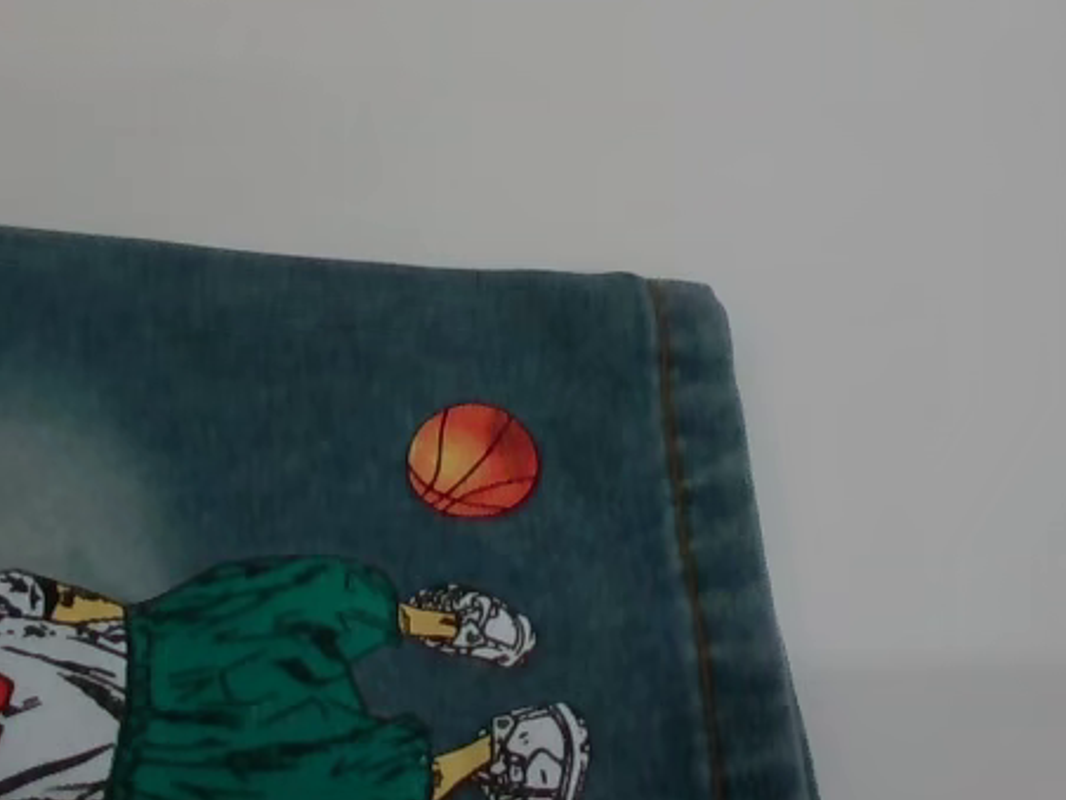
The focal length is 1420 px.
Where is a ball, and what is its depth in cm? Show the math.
Pixel: (475, 461)
Opposite edges: (409, 461), (538, 461)
Apparent size = 538 − 409 = 129 px
Actual size ≈ 2.7 cm
Depth = focal length × actual size / apparent size = 1420 × 2.7 / 129 = 29.7 cm
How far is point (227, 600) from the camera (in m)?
0.272
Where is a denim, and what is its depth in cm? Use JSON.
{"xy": [119, 418], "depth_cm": 29.4}
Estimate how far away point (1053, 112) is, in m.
0.365
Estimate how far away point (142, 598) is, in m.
0.272
